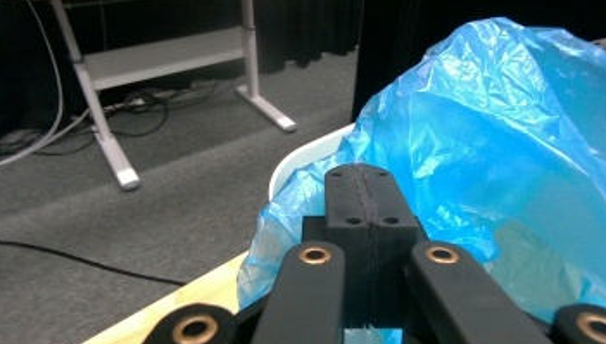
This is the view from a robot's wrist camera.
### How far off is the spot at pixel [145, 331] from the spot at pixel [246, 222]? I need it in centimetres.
95 cm

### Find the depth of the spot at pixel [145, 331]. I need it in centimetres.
41 cm

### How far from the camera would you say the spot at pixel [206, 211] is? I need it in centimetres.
139 cm

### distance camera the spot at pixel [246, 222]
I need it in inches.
53 in

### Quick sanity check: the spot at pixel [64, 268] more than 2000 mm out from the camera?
no

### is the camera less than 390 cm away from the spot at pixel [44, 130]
yes

